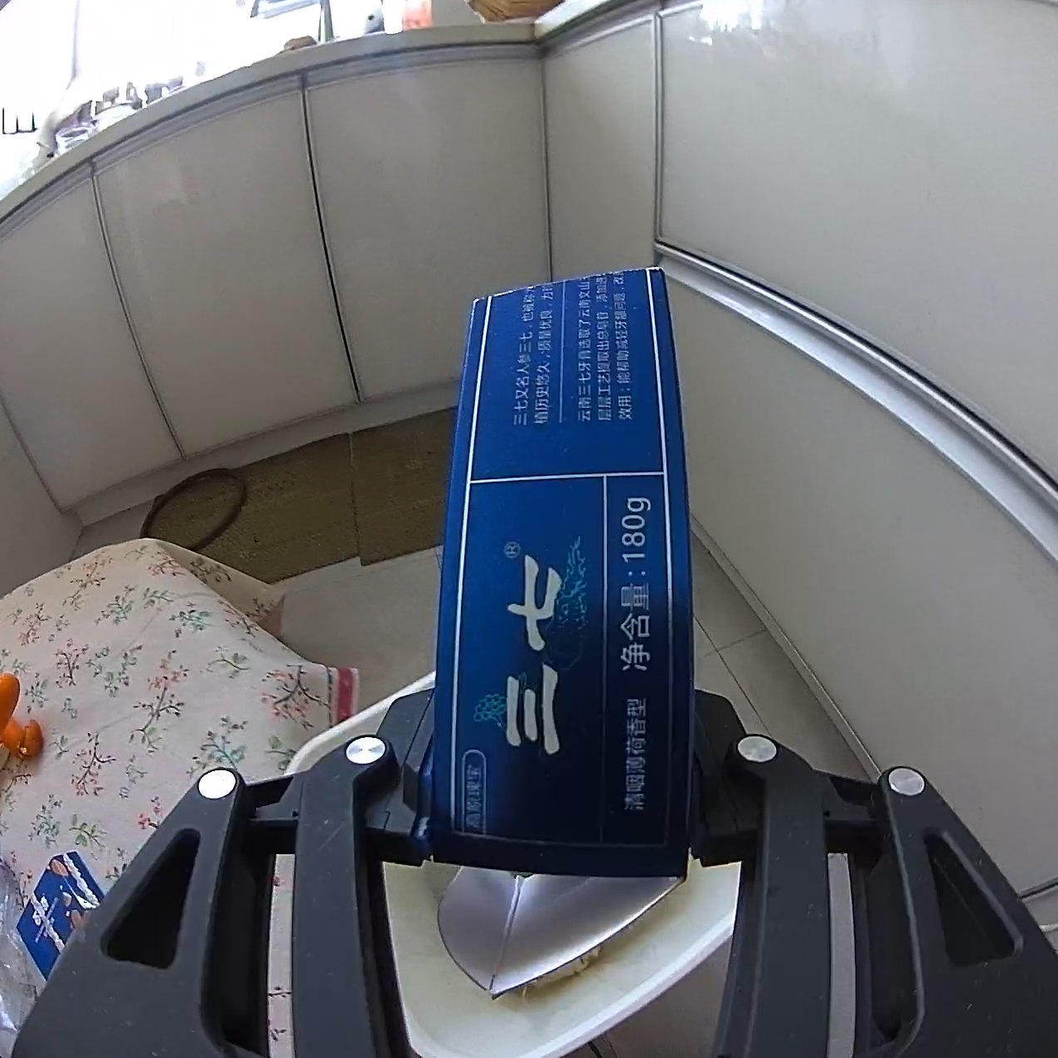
Could you tell me whether the tall blue carton would fit into a gap 0.02 metres wide?
no
How far away from the viewer does the tall blue carton sit? I need it in metres. Answer in a sentence.
The camera sees the tall blue carton at a depth of 0.075 metres.
